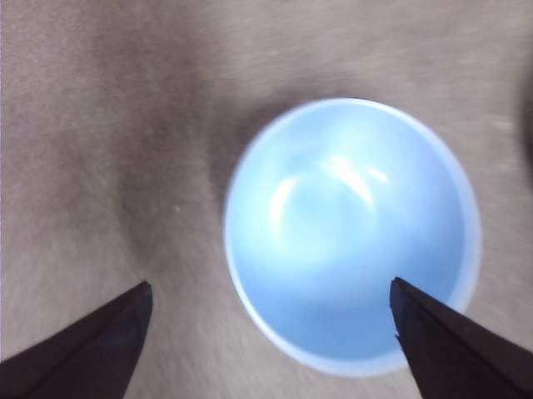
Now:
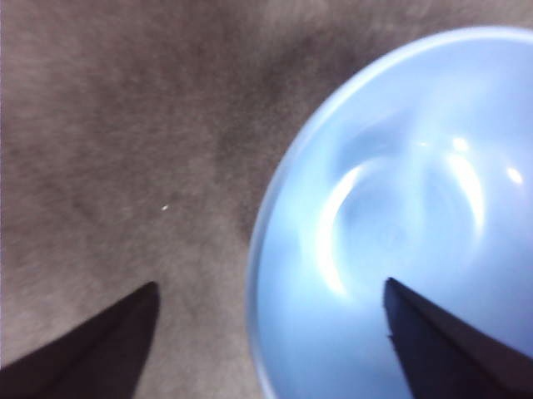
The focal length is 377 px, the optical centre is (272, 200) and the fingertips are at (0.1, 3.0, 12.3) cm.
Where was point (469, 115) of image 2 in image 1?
[351, 145]
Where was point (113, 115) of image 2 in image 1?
[148, 153]
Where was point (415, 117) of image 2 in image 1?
[321, 147]
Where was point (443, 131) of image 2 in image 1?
[340, 155]
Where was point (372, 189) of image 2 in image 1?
[302, 191]
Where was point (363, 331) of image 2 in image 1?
[307, 280]
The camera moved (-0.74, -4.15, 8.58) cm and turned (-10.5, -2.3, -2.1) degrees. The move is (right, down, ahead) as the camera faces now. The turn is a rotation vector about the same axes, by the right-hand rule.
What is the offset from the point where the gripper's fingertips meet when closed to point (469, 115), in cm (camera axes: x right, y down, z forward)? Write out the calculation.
Match in image 1: (351, 145)
Lens distortion: small
With the camera's turn undone = (351, 145) rotated by (10.5, 2.3, 2.1) degrees = (374, 74)
Parallax in x = 374 - 469 = -95 px
Pixels from centre = 374 - 272 = 102 px
Depth = (focal length * move right - pixels from centre * move ahead) / parallax = (377 * (-0.74) - 102 * 8.58) / (-95) = (-278.98 - 875.16) / (-95) = -1154.14 / (-95) = 12.1 cm
Right of the camera = (x - centre x) * depth / focal length = (469 - 272) * 12.1 / 377 = 6.3 cm
Down from the camera = (y - centre y) * depth / focal length = (115 - 200) * 12.1 / 377 = -2.7 cm
From the fingertips = (right, down, depth) - fingertips = (6.3, -2.7, 12.1) - (0.1, 3.0, 12.3) = (6.2, -5.7, -0.2) cm
Between the fingers? no
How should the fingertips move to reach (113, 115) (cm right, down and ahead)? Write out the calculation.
Match in image 1: (148, 153)
Lens distortion: small
With the camera's turn undone = (148, 153) rotated by (10.5, 2.3, 2.1) degrees = (163, 77)
Parallax in x = 163 - 113 = 50 px
Pixels from centre = 163 - 272 = -109 px
Depth = (focal length * move right - pixels from centre * move ahead) / parallax = (377 * (-0.74) - (-109) * 8.58) / 50 = (-278.98 - (-935.22)) / 50 = 656.24 / 50 = 13.1 cm
Right of the camera = (x - centre x) * depth / focal length = (113 - 272) * 13.1 / 377 = -5.5 cm
Down from the camera = (y - centre y) * depth / focal length = (115 - 200) * 13.1 / 377 = -3.0 cm
From the fingertips = (right, down, depth) - fingertips = (-5.5, -3.0, 13.1) - (0.1, 3.0, 12.3) = (-5.6, -6.0, 0.8) cm
Between the fingers? no
